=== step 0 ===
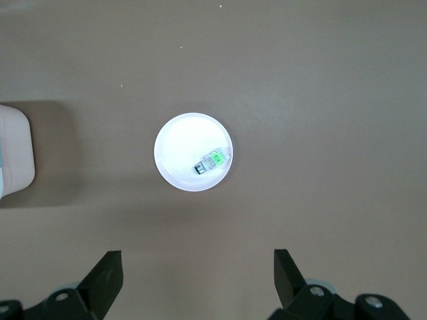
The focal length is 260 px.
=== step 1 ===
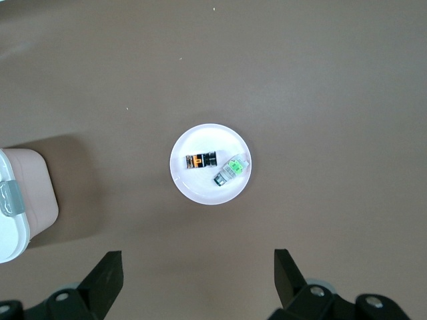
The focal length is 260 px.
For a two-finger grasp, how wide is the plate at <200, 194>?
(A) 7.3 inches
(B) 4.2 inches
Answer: (A) 7.3 inches
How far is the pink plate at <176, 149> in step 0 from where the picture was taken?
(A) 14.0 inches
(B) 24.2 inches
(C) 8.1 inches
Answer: (B) 24.2 inches
